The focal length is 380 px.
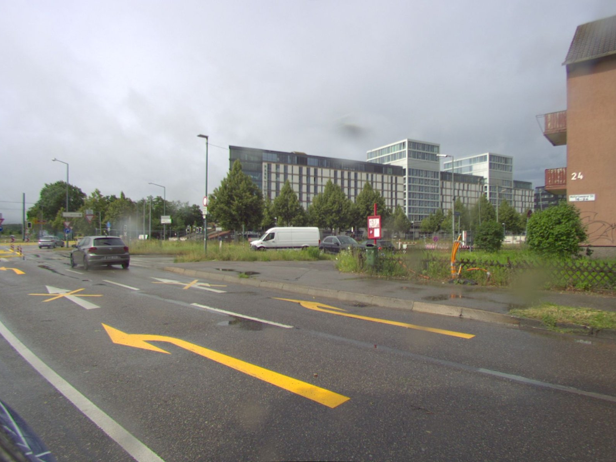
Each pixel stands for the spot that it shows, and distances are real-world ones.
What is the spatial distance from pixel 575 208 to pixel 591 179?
316 cm

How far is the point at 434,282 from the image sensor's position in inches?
443

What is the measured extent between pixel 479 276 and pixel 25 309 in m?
11.0

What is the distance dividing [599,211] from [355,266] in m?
11.8

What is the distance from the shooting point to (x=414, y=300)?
38.9 ft

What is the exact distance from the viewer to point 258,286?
36.9 feet

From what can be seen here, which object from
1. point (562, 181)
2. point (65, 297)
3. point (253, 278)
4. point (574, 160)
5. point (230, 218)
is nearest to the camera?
point (65, 297)

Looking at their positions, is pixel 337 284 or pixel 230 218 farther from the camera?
pixel 230 218

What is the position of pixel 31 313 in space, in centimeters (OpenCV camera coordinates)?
(-550, 159, 776)

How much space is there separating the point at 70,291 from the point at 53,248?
140 feet

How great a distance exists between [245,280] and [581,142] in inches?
653

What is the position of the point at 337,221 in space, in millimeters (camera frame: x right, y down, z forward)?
(5807, -1775, 75281)

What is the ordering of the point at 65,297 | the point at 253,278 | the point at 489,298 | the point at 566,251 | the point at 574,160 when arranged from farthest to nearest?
1. the point at 574,160
2. the point at 566,251
3. the point at 253,278
4. the point at 489,298
5. the point at 65,297

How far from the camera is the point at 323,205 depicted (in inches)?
3067

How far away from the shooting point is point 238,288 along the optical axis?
38.6ft

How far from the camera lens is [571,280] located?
946 centimetres

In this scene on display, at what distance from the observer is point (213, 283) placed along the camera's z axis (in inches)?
508

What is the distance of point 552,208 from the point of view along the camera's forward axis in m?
15.8

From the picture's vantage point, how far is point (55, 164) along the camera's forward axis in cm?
4583

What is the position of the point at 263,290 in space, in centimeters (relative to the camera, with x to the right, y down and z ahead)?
(-125, 162, 1086)

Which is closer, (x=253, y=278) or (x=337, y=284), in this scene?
(x=337, y=284)

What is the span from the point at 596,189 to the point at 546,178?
8.60 ft

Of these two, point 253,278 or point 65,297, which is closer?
point 65,297
